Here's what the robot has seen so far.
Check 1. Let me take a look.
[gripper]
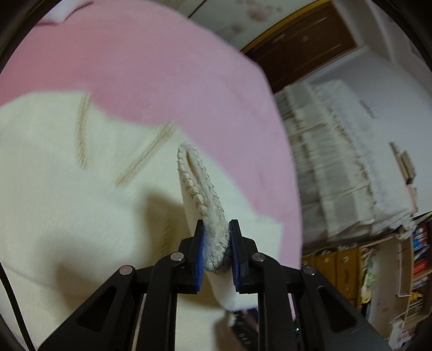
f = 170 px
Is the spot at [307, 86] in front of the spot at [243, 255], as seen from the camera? No
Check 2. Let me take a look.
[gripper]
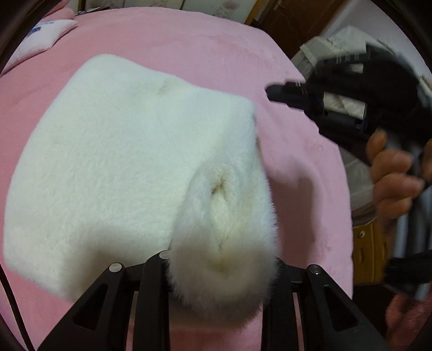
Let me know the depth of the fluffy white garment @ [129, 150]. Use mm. 122 millimeters
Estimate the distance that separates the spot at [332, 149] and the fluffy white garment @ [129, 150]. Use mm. 423 millimeters
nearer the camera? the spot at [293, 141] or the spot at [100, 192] The spot at [100, 192]
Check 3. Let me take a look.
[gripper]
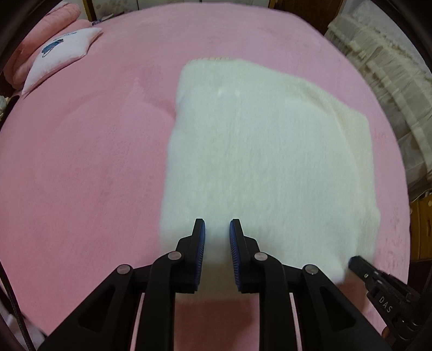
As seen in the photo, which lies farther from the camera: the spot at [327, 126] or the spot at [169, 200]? The spot at [327, 126]
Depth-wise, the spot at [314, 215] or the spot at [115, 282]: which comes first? The spot at [115, 282]
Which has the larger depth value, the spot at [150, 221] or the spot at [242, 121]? The spot at [242, 121]
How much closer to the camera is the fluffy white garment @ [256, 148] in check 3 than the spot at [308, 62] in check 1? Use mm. 1409 millimeters
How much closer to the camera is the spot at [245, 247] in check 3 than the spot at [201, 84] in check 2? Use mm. 187 millimeters
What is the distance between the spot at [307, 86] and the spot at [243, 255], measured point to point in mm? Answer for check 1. 1646 millimeters
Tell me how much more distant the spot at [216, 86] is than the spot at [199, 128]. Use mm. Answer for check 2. 134 millimeters
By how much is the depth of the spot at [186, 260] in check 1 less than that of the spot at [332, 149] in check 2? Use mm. 265 millimeters
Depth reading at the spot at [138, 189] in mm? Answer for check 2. 112 millimeters
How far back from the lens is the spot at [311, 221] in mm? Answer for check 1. 796 millimeters
